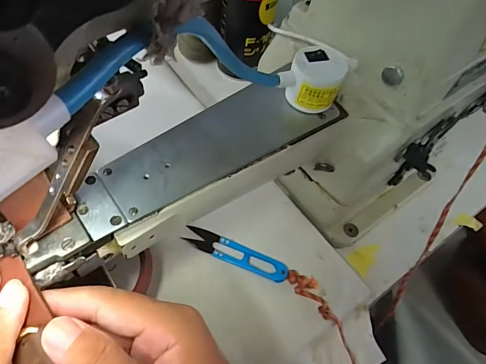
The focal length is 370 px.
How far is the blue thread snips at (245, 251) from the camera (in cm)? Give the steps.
Edges: (181, 237), (284, 280)
Real span ≈ 10.4 cm
Span in the image = √((284 − 181)² + (280 − 237)²) = 112 px
Depth = focal length × real span ÷ span in the image = 370 × 10.4 ÷ 112 = 34.4 cm
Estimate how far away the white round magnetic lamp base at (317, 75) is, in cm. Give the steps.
Edges: (277, 74), (346, 74)
Real span ≈ 4.9 cm
Span in the image = 346 − 277 = 69 px
Depth = focal length × real span ÷ span in the image = 370 × 4.9 ÷ 69 = 26.3 cm
